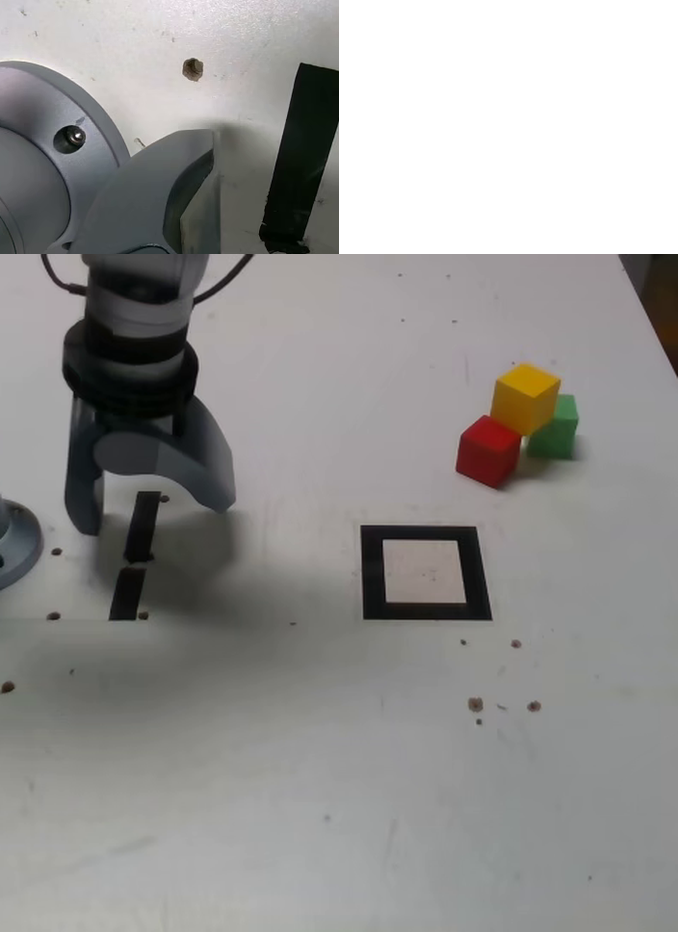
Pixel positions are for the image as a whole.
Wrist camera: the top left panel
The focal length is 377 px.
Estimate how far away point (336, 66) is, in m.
0.130
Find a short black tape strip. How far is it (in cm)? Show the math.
Location: (306, 151)
Endpoints: (277, 154), (325, 167)
Apparent size = sqrt((325 - 277)**2 + (167 - 154)**2) = 50 px
Actual size ~ 1.9 cm
Depth = focal length * actual size / apparent size = 377 * 1.9 / 50 = 14.3 cm
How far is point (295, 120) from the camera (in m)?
0.143
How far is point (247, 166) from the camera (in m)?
0.158
